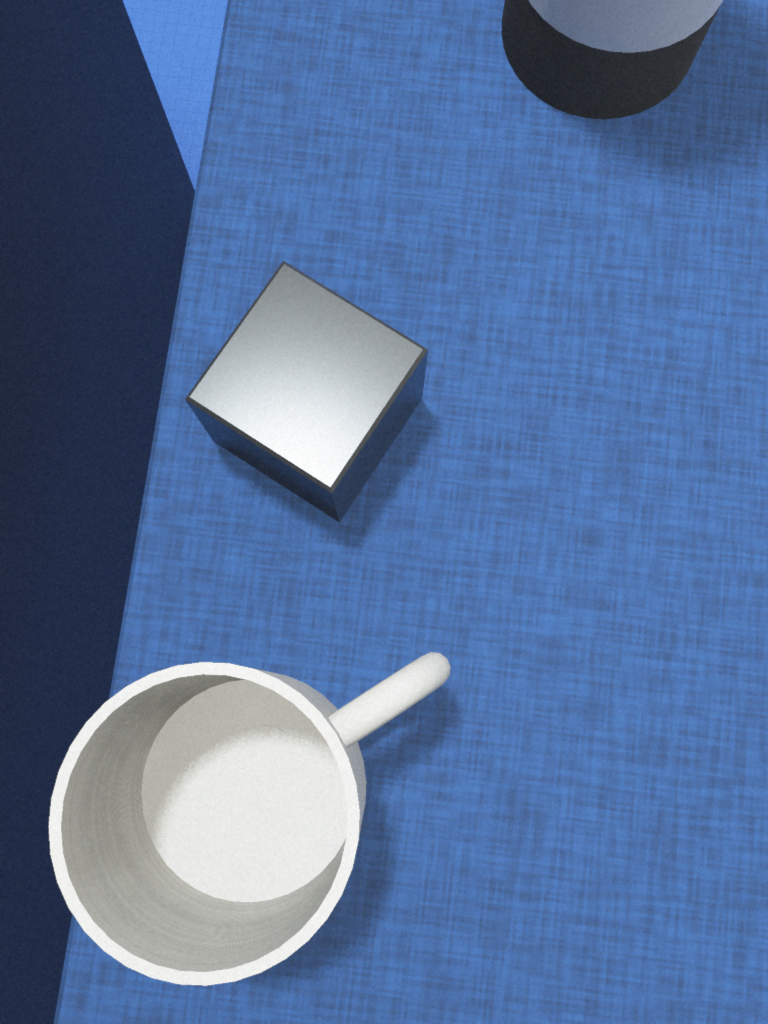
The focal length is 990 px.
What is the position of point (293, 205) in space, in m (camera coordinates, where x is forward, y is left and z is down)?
(0.372, 0.034, -0.115)

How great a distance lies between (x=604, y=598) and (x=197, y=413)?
152 millimetres

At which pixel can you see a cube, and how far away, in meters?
(310, 390), 0.302 meters

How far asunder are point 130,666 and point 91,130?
0.735 metres

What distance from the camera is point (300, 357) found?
0.304 meters

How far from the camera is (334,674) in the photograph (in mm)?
340

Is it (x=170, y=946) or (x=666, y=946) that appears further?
(x=666, y=946)

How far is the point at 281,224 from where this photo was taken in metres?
0.370

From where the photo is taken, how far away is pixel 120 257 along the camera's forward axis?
1.052 metres

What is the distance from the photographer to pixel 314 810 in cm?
32.8

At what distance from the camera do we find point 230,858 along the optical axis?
325 mm

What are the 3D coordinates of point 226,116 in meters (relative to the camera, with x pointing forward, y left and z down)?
(0.378, 0.060, -0.151)

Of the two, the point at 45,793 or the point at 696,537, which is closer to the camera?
the point at 696,537

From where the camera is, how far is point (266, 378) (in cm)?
30.3

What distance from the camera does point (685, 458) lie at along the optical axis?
354mm

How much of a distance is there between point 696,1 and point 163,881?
0.327 meters

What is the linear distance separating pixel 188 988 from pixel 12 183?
0.646m
